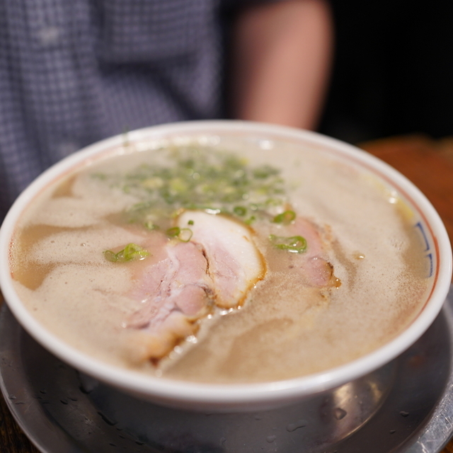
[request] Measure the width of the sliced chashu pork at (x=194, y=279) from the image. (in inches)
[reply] 1.8
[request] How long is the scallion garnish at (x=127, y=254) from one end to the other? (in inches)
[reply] 0.8
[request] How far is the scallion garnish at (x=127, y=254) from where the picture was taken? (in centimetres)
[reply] 31.1
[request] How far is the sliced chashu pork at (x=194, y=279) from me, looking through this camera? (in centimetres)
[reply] 30.1
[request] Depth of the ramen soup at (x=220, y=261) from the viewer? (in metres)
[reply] 0.313
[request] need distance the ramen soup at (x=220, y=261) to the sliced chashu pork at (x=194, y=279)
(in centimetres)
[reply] 1.8
